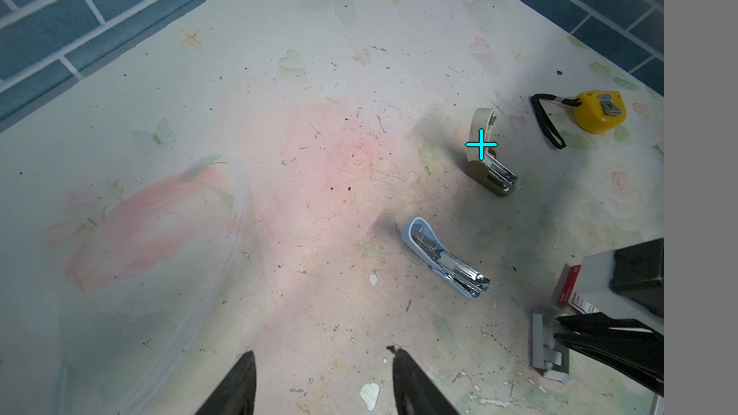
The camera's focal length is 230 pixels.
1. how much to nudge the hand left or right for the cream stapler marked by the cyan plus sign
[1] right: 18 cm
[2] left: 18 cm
1
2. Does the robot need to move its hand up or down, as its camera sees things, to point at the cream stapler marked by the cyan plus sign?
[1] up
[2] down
1
